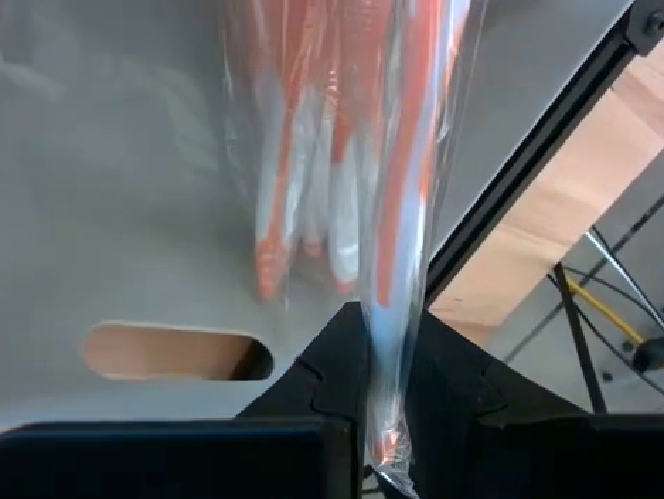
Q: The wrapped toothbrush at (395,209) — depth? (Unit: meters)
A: 0.086 m.
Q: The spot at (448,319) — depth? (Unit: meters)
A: 0.300 m.
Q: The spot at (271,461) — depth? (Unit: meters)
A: 0.035 m.
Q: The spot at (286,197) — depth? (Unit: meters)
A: 0.167 m.
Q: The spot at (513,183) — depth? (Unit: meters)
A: 0.210 m.
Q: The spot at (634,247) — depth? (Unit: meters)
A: 2.188 m.
